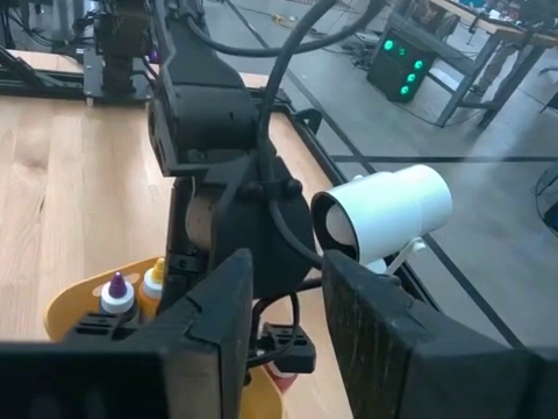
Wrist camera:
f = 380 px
1. Which would the camera see as farther away: point (52, 176) or point (512, 275)?
point (512, 275)
2. Tell me the distance from the camera to point (283, 128). Answer in cm.
82.2 cm
3. which one is more distant point (378, 135) or point (241, 353)
point (378, 135)
4. how far away is point (436, 184) from the camera in this shot
Answer in cm.
48.5 cm
5. Can you tell if point (472, 322) is more than 300 cm away from the camera? Answer yes or no.
no
